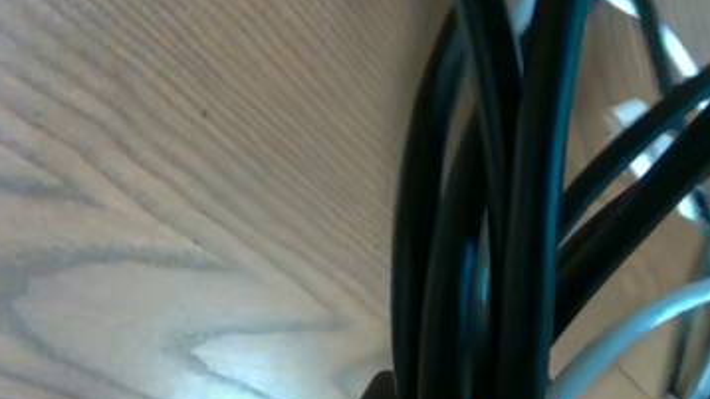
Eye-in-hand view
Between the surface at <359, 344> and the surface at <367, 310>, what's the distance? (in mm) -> roughly 32 millimetres
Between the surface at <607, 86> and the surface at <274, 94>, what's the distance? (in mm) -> roughly 250 millimetres
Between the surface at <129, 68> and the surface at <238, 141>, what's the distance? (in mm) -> roughly 56 millimetres
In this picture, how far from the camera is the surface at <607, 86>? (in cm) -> roughly 41.3 centimetres
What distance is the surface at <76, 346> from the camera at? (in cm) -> roughly 29.5 centimetres
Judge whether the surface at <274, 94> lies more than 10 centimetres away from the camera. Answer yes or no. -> yes
